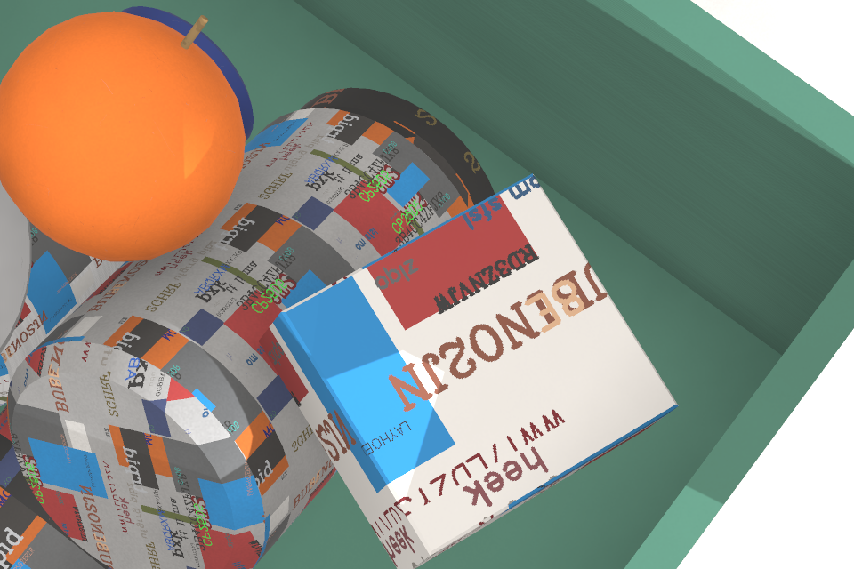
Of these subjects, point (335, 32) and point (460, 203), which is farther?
point (335, 32)

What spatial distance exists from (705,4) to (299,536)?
0.23m

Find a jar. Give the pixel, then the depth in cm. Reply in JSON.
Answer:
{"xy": [184, 363], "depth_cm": 75.9}

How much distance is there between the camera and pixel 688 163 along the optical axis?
83.2 centimetres

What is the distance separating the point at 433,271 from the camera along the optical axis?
76.0 cm

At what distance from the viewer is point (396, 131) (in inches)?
33.36

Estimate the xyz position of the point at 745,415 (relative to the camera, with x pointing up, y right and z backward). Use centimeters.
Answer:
(-3.3, 8.1, -72.2)

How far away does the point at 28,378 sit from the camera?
2.557 feet

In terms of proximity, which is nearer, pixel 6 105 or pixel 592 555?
pixel 6 105

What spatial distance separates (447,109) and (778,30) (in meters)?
0.12

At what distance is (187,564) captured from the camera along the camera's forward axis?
2.585 ft

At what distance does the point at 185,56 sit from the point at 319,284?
0.07 m

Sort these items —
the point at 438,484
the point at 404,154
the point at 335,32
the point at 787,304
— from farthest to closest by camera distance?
the point at 335,32 → the point at 787,304 → the point at 404,154 → the point at 438,484

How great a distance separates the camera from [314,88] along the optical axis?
0.97 meters

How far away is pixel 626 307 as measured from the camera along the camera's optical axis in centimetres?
95.0

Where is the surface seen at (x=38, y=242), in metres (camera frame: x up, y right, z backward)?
(0.013, -0.115, -0.845)

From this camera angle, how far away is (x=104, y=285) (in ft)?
2.62

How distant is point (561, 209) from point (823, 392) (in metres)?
0.11
